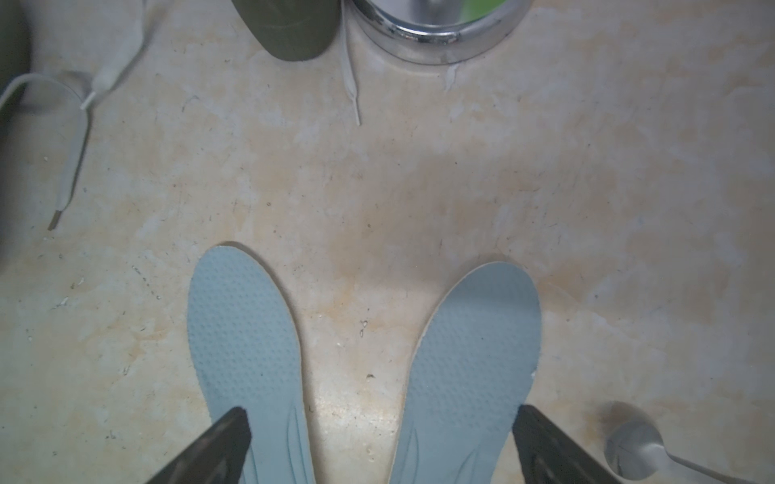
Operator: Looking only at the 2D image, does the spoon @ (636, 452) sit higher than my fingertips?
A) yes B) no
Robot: B) no
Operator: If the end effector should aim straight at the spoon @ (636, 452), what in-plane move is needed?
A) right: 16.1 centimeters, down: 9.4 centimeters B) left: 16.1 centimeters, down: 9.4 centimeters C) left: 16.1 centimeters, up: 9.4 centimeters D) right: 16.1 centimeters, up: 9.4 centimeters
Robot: A) right: 16.1 centimeters, down: 9.4 centimeters
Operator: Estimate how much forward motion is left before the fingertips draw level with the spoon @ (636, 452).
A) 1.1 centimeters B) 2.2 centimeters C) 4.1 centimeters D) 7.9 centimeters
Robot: C) 4.1 centimeters
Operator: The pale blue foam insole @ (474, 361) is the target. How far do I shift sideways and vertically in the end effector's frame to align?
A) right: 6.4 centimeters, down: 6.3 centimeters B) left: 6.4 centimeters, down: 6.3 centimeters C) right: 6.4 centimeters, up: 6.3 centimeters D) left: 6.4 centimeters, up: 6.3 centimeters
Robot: A) right: 6.4 centimeters, down: 6.3 centimeters
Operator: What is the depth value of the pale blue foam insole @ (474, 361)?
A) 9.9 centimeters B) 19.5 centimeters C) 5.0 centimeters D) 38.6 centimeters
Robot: B) 19.5 centimeters
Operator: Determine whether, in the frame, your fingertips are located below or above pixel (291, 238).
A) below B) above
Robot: A) below
